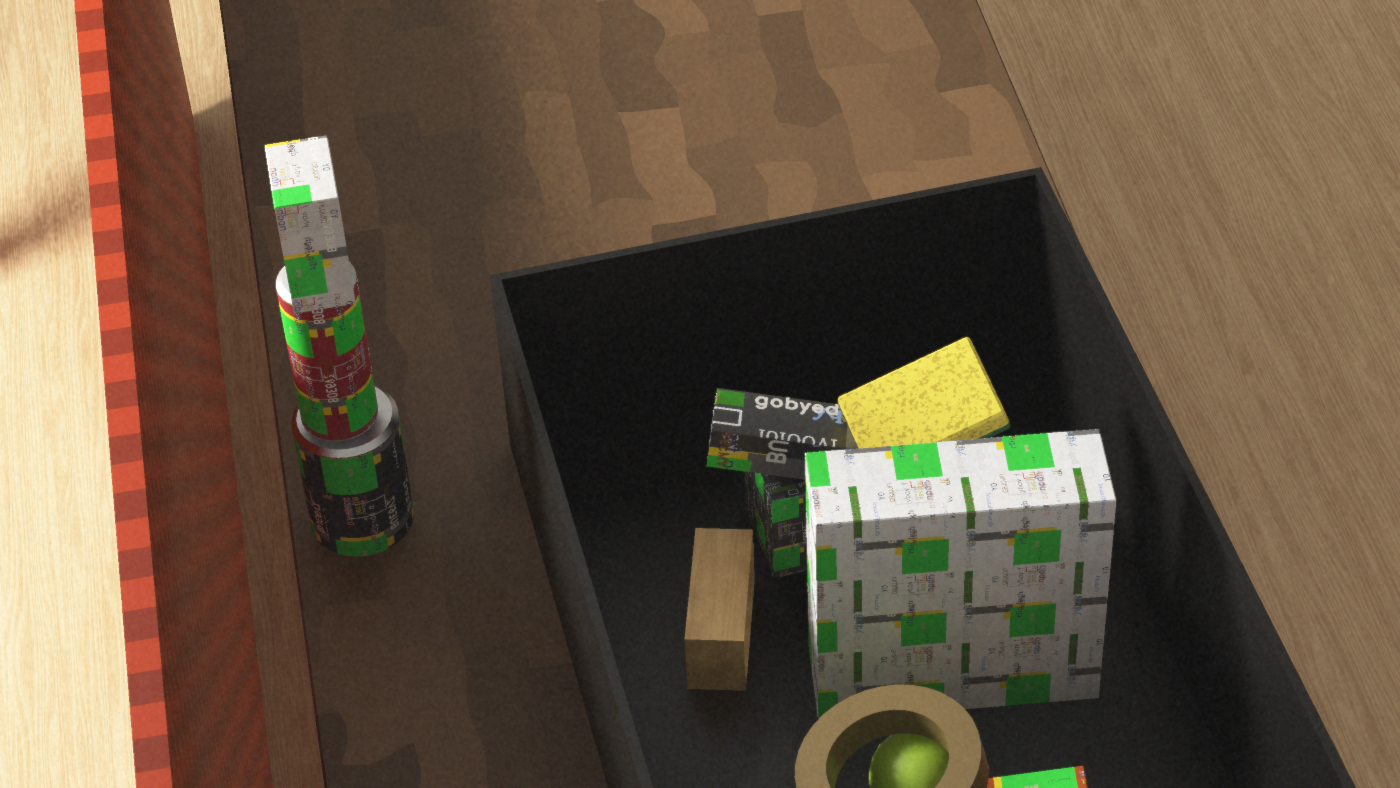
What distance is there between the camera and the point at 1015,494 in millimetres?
1878

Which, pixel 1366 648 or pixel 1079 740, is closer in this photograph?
pixel 1079 740

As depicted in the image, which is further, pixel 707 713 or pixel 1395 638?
pixel 1395 638

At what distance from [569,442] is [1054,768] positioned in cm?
44.9

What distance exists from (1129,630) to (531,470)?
42.3cm

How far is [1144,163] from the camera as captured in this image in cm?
331.8

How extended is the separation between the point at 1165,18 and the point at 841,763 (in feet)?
6.02

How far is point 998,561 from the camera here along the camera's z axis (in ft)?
6.25

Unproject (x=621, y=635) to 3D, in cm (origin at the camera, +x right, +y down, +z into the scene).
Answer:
(-5.4, 16.6, 206.5)

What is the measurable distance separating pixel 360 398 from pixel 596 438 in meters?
0.23

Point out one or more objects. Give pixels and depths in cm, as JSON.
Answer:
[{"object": "sponge", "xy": [927, 402], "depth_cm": 199.0}]

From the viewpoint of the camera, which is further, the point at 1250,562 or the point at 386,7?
the point at 1250,562

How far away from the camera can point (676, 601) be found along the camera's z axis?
6.840ft

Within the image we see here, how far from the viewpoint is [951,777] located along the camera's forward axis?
179.1 centimetres

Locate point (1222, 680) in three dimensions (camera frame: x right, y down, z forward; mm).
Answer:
(336, 184, 1936)

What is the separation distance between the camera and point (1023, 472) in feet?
6.21

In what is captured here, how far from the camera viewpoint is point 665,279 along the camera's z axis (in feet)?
6.94

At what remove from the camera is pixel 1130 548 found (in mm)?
2085
